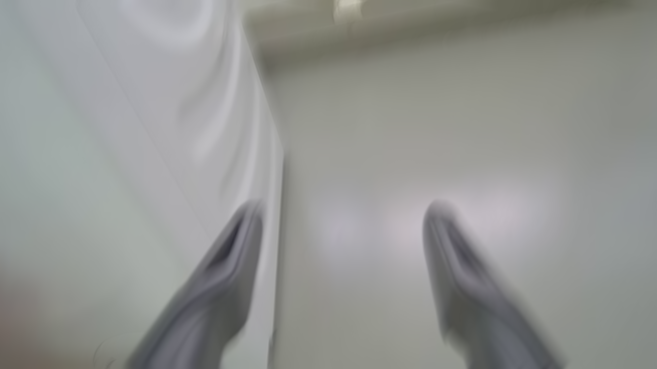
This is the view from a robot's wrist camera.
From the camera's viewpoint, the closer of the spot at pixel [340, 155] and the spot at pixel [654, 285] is the spot at pixel [654, 285].
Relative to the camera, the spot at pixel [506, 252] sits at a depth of 21in.
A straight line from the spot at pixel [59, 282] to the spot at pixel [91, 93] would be 7in long.
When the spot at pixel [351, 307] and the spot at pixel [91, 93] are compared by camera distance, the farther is the spot at pixel [351, 307].
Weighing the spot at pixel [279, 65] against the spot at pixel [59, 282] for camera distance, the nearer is the spot at pixel [59, 282].
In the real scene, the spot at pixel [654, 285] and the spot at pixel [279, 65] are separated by 32in, point to point.
